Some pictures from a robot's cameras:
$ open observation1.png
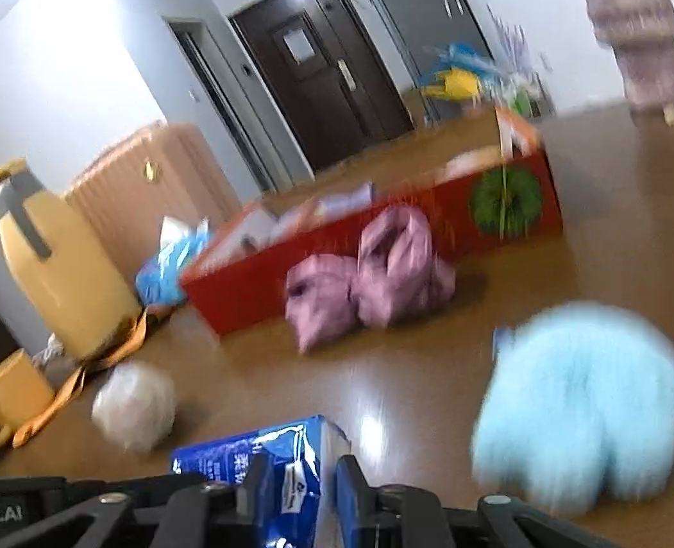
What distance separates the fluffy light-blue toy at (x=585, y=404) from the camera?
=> 5.9 inches
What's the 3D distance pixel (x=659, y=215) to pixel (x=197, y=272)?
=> 14.7 inches
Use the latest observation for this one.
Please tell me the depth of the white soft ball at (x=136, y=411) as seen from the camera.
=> 11.5 inches
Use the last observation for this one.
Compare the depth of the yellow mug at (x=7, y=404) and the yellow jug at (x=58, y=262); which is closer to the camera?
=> the yellow mug
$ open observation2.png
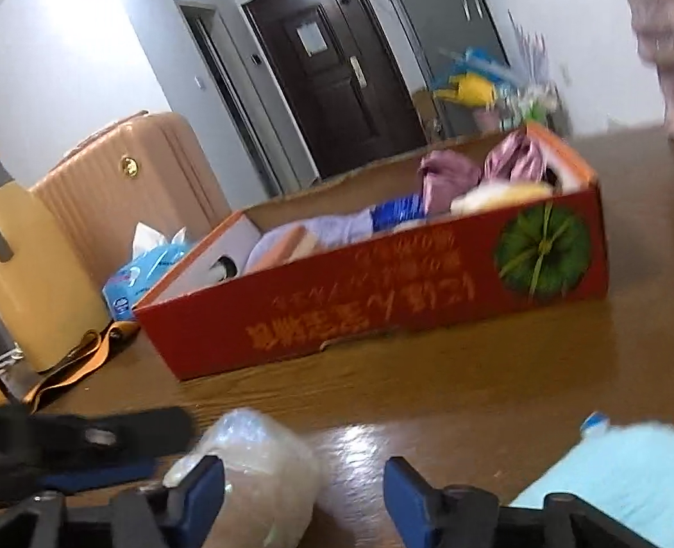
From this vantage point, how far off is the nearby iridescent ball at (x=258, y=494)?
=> 6.1 inches
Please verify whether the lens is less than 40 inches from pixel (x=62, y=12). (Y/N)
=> N
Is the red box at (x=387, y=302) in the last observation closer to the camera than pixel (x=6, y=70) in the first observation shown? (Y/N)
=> Y
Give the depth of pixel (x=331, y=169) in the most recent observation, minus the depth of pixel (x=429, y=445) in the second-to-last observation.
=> 183.7 inches
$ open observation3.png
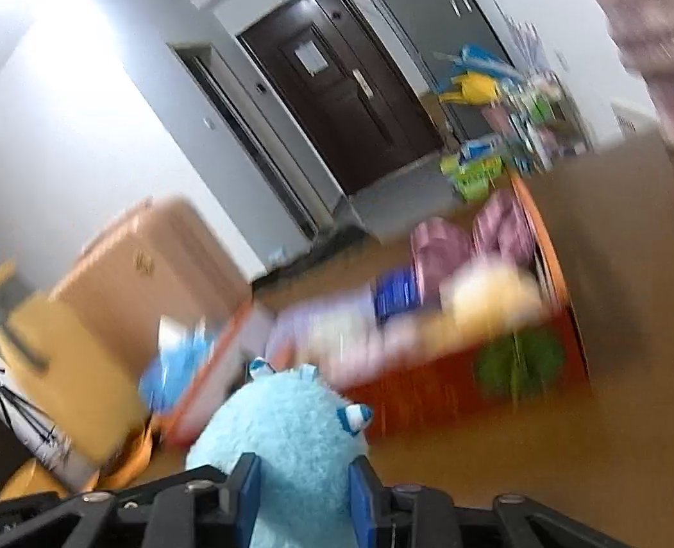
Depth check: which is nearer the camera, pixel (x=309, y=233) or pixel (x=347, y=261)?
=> pixel (x=347, y=261)
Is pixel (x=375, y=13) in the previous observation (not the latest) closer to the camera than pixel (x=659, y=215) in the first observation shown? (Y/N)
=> N
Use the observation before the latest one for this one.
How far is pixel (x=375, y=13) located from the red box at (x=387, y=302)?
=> 182.0 inches
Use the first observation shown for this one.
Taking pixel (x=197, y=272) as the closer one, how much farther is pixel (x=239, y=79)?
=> 148.8 inches
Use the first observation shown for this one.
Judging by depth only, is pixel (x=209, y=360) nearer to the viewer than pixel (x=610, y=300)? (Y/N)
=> N
